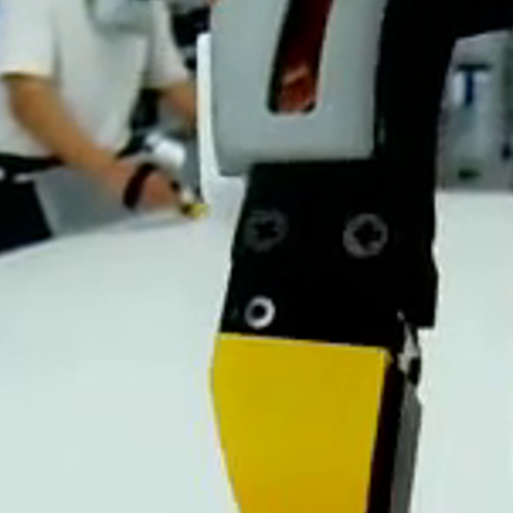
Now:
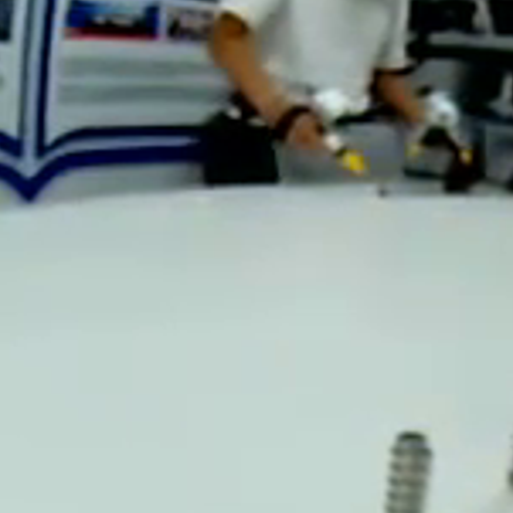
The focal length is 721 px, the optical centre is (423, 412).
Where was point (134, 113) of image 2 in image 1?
out of view
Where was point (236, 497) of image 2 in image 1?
out of view
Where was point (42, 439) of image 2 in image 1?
out of view
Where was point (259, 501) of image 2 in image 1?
out of view
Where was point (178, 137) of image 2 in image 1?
out of view
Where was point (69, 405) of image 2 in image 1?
out of view
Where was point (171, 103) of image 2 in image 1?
out of view
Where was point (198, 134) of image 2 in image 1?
out of view
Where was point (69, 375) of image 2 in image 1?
out of view
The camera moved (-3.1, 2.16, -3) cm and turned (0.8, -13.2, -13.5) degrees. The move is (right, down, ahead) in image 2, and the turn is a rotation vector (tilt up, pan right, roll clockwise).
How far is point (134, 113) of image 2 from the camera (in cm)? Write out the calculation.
Match in image 1: out of view, so can't triangulate
Depth ~ 216.1 cm
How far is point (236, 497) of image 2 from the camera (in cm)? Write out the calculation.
Match in image 1: out of view, so can't triangulate
Depth ~ 31.2 cm
